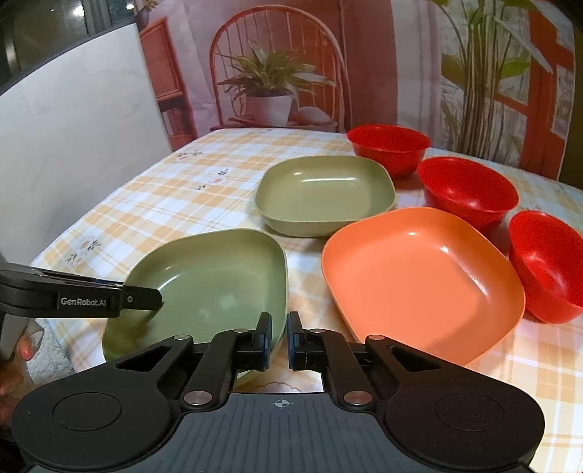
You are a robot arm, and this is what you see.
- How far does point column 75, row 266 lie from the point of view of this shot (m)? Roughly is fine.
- 0.32 m
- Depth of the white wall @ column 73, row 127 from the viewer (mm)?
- 747 mm
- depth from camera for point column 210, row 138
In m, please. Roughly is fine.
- 0.59 m
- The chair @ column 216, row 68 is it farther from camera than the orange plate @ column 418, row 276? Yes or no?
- yes
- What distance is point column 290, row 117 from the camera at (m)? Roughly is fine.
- 0.64 m
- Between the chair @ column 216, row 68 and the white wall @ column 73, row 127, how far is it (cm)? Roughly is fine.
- 63 cm
